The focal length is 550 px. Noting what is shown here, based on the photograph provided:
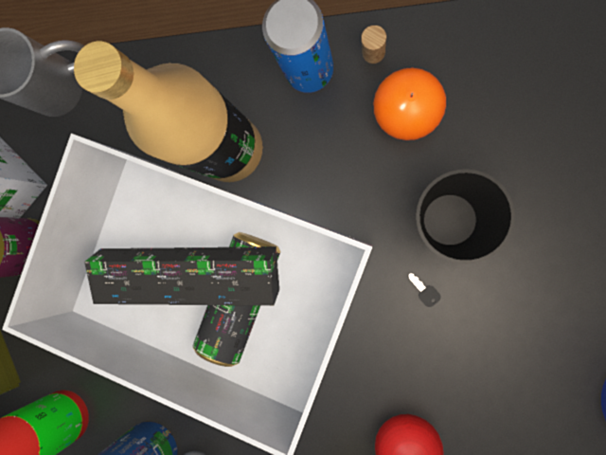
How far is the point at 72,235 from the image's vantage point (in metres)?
0.572

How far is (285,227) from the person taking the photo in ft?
1.978

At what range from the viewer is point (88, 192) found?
0.572 metres

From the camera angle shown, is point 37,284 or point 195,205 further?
point 195,205

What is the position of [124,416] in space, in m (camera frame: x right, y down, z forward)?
(-0.206, 0.218, 0.626)

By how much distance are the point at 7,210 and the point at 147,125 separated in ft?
1.061

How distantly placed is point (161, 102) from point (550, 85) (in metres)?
0.405

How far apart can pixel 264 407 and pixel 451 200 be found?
11.35 inches

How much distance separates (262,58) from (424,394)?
403 mm

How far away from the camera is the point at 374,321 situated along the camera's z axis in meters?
0.592

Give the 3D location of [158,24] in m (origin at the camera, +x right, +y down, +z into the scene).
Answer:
(-0.382, -0.537, 1.441)

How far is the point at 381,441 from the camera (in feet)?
1.787

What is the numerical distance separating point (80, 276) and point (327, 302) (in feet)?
0.930

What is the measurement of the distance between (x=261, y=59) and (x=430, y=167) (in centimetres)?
22.0

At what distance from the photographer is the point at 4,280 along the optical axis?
0.648 meters

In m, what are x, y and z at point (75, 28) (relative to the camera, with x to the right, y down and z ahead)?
(-0.620, -0.540, 1.471)

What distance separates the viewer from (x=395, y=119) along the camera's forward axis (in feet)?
1.762

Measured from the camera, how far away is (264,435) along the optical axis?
50.2 centimetres

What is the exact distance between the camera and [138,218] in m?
0.625
